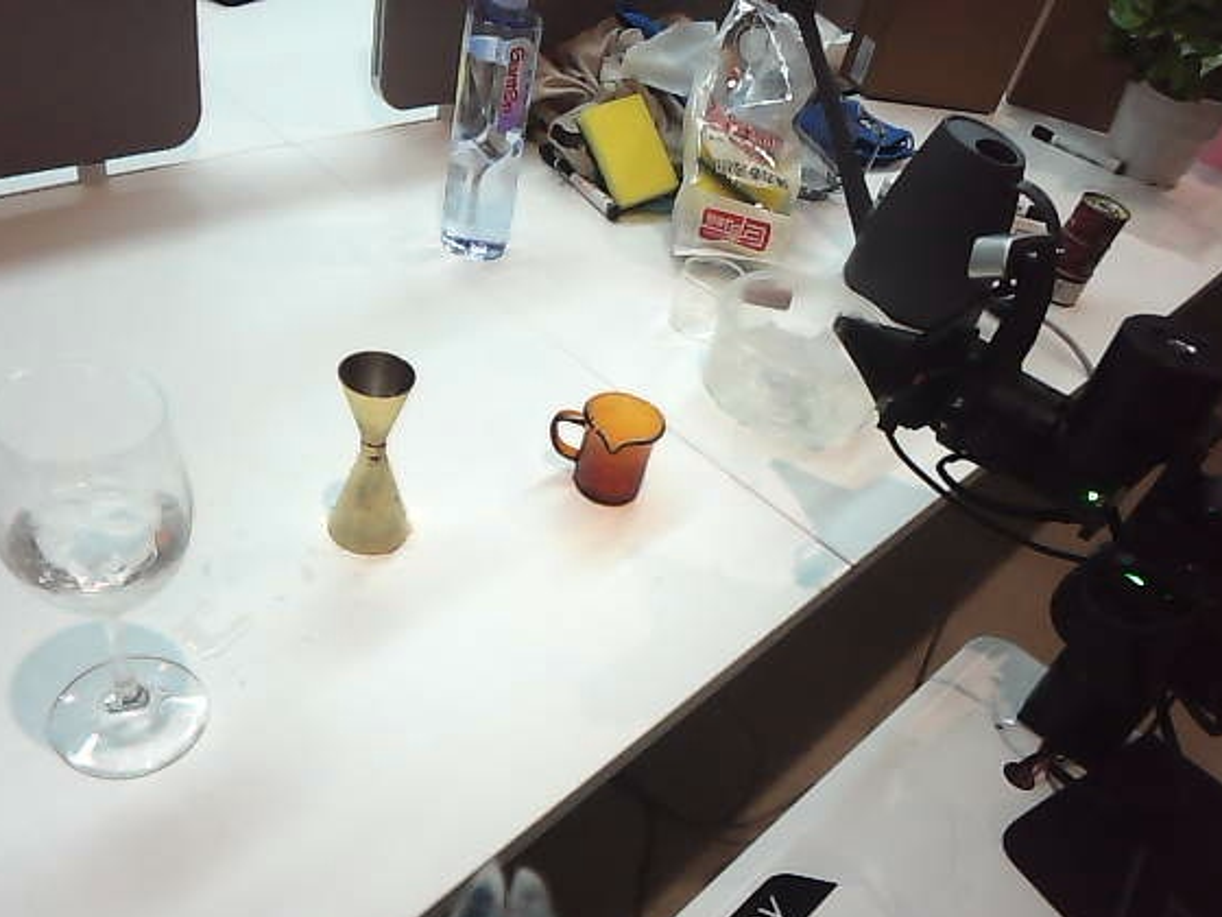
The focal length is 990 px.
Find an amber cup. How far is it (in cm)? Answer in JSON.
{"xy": [620, 424], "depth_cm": 68.9}
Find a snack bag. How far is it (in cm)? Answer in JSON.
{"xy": [743, 151], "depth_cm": 94.7}
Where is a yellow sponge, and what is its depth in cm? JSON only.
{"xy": [620, 136], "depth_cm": 101.9}
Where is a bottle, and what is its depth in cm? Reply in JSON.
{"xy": [489, 97], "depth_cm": 81.3}
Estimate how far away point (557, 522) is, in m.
0.69
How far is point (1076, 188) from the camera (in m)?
1.37
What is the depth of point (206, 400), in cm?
70.0
